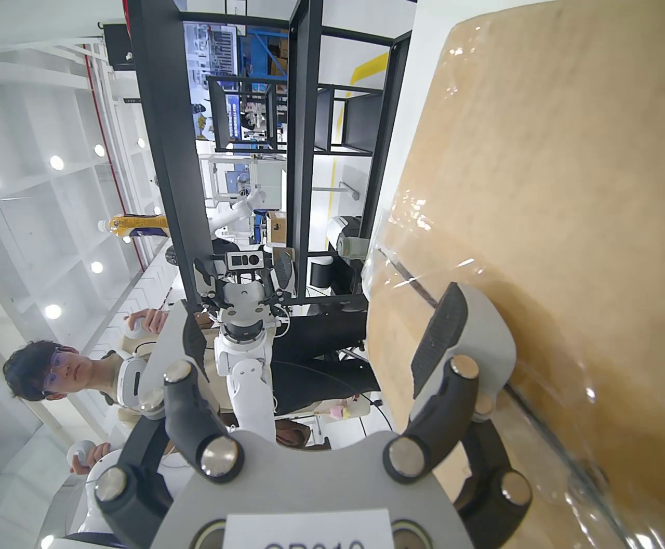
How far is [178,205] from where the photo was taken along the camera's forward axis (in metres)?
0.60

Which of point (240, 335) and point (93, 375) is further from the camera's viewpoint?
point (93, 375)

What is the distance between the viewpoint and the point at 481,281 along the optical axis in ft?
0.34

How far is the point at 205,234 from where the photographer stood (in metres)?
0.83

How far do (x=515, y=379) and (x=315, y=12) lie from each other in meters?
0.66

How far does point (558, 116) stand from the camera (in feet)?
0.24

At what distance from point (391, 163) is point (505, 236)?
0.46m

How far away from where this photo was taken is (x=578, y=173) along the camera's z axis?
0.07m

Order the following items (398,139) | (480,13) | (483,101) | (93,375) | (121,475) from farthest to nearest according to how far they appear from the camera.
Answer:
(93,375)
(398,139)
(480,13)
(483,101)
(121,475)

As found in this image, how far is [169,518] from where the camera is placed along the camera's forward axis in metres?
0.04

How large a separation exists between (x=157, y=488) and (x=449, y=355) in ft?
0.29

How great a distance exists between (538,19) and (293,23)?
2.574 ft

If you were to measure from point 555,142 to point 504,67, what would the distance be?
39 millimetres

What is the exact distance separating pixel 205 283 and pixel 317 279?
3.611 ft

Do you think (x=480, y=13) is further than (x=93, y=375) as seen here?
No

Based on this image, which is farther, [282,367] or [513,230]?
[282,367]

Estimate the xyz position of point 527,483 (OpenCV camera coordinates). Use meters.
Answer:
(0.051, 0.055, 0.058)

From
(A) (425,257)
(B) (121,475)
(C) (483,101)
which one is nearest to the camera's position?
(B) (121,475)

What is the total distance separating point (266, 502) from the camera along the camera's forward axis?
1.89 inches

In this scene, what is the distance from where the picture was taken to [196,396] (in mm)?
70

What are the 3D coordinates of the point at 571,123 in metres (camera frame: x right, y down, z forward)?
(0.075, -0.044, 0.070)

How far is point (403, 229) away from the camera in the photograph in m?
0.16

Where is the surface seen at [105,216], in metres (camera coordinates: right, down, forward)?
(-3.882, -0.905, 4.223)
